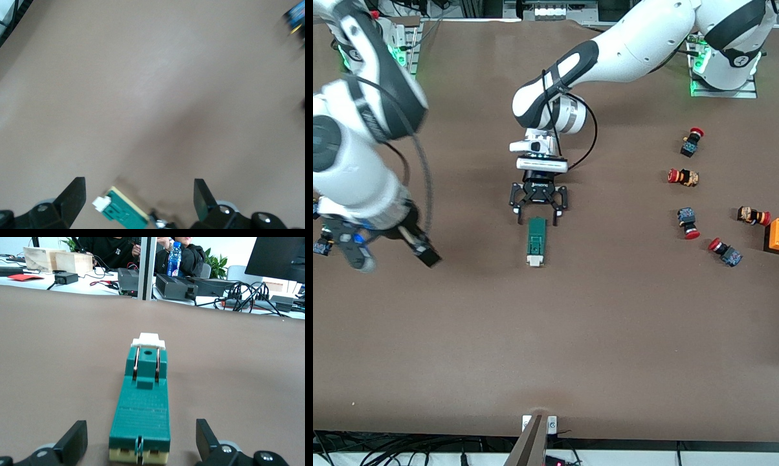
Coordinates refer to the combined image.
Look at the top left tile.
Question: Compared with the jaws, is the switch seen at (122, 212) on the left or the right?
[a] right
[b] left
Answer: b

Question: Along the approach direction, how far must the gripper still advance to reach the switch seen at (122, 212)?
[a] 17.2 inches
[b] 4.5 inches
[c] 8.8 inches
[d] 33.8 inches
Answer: c

